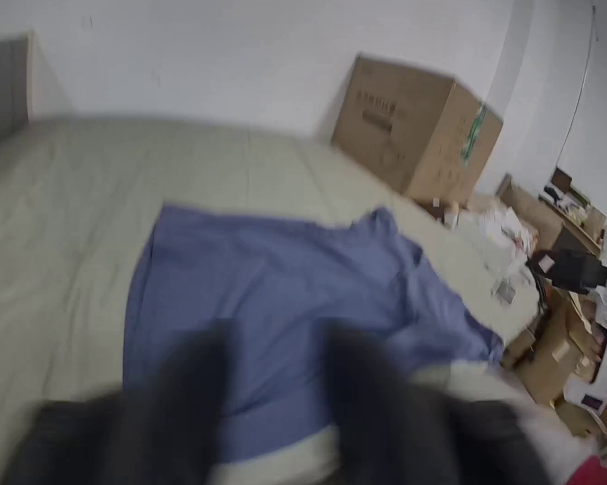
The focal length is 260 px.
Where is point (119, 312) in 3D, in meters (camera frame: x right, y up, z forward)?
(-0.230, -0.096, 0.268)

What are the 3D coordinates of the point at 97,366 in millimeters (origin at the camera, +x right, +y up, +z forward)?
(-221, -148, 207)

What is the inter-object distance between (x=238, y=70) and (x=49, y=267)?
3.371 feet

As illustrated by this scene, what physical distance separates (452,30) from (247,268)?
1.876 meters

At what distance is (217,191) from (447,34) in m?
1.716

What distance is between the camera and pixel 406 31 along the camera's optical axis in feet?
3.416

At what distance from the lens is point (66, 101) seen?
644 millimetres

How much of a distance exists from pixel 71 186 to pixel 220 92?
79.1 cm

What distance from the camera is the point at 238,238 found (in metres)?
0.445

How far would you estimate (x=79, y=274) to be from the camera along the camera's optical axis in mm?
273

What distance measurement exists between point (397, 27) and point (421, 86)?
0.598 metres

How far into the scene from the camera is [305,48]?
3.129 feet

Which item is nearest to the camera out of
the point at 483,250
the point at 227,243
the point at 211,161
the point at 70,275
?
the point at 70,275

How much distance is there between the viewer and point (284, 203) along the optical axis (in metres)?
0.618

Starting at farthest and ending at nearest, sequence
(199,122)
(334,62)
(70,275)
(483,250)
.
(334,62) → (199,122) → (483,250) → (70,275)

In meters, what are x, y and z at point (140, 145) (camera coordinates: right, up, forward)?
(-0.472, 0.276, 0.615)

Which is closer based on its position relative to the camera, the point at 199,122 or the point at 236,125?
the point at 199,122

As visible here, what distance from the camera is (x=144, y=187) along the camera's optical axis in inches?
18.81

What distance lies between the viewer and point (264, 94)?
1037 mm

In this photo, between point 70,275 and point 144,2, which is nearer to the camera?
point 70,275

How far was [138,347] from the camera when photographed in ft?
0.800

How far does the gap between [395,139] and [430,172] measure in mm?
193

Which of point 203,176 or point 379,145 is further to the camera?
point 379,145
